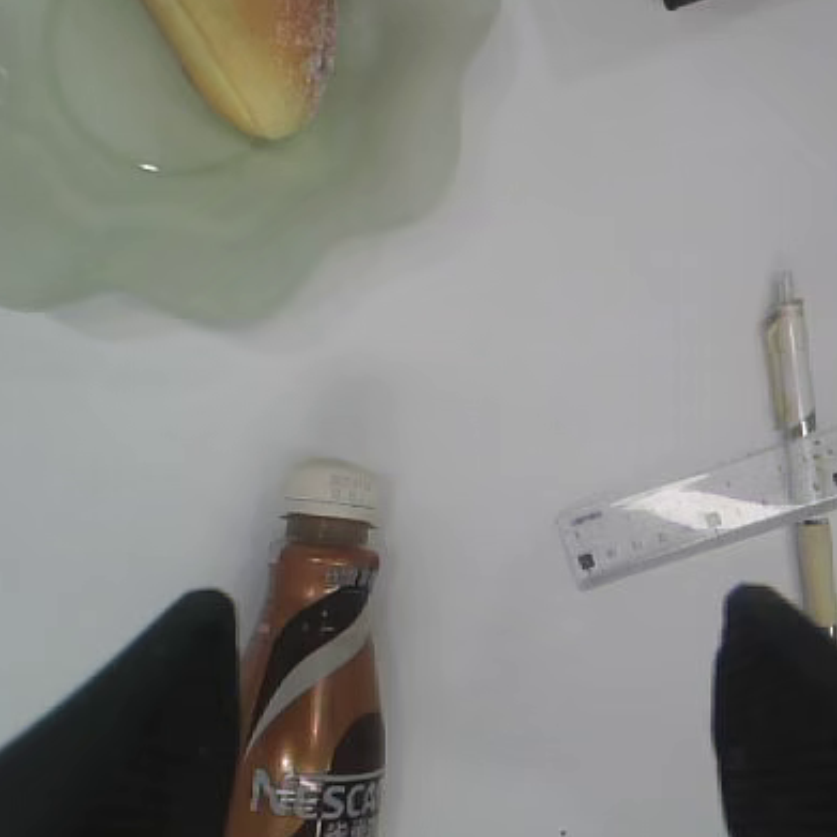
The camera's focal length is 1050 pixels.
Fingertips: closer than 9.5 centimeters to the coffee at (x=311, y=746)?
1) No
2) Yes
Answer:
1
